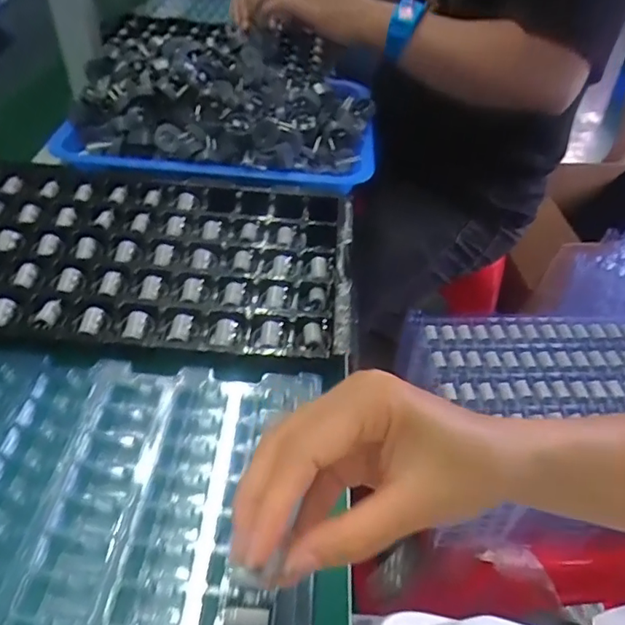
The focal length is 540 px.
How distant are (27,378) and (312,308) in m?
0.199

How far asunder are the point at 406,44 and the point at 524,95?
0.746ft

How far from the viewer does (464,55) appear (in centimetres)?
54.3

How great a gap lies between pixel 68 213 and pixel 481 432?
39.6 cm

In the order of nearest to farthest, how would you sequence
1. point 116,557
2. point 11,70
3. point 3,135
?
point 116,557
point 11,70
point 3,135

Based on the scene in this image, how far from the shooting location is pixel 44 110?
4.222 feet

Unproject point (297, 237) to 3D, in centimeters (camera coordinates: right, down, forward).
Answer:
(-1.3, -6.5, 46.8)

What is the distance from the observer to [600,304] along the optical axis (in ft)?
2.794

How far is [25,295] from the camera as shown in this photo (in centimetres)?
39.8

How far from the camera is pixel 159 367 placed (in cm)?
36.3

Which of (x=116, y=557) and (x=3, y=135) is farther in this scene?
(x=3, y=135)

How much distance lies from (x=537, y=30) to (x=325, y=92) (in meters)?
0.211

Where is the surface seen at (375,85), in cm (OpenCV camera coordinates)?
(7.9, -28.6, 67.9)

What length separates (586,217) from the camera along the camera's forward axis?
3.975 ft

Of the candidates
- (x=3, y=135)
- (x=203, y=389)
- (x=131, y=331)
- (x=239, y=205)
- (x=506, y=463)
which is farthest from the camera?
(x=3, y=135)

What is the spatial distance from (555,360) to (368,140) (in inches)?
12.58

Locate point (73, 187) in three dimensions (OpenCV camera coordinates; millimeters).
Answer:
(-220, -115, 498)

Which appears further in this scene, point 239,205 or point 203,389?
point 239,205

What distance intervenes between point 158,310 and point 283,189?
0.592 feet

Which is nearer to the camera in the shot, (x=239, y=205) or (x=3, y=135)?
(x=239, y=205)

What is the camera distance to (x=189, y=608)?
25.5cm

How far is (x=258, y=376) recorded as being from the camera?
35.8 cm

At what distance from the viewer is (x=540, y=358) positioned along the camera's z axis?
23.58 inches
